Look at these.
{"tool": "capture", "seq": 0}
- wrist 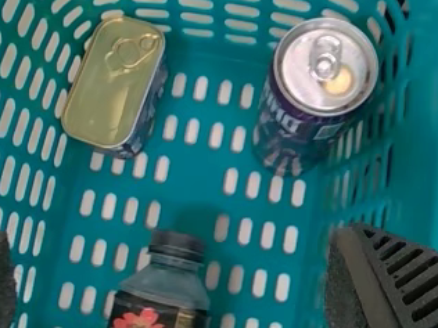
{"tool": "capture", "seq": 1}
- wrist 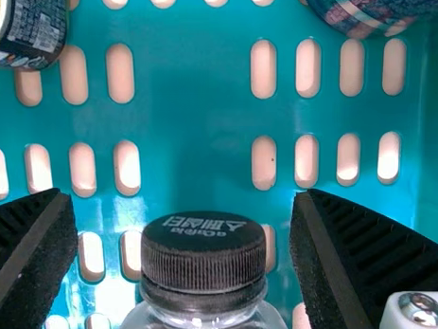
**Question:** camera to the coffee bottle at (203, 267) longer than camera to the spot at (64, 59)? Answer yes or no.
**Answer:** No.

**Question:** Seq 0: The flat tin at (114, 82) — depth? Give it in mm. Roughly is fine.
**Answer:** Approximately 394 millimetres.

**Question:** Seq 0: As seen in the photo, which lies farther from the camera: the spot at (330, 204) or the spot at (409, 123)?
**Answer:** The spot at (330, 204).

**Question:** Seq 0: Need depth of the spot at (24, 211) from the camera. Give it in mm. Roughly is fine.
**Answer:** Approximately 365 millimetres.

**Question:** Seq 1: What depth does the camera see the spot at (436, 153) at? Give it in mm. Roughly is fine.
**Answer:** Approximately 147 millimetres.

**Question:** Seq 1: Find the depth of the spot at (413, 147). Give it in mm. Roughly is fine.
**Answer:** Approximately 155 millimetres.

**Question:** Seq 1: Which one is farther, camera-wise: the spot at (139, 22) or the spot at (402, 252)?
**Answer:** The spot at (139, 22).

